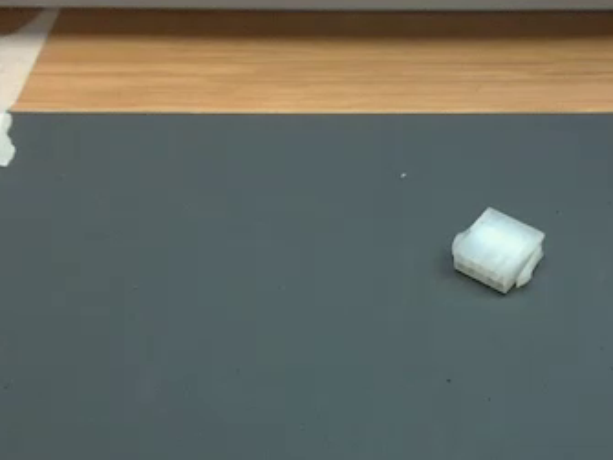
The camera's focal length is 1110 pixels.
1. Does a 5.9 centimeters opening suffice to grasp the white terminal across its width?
Yes
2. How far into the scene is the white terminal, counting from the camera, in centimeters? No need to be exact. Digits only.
39
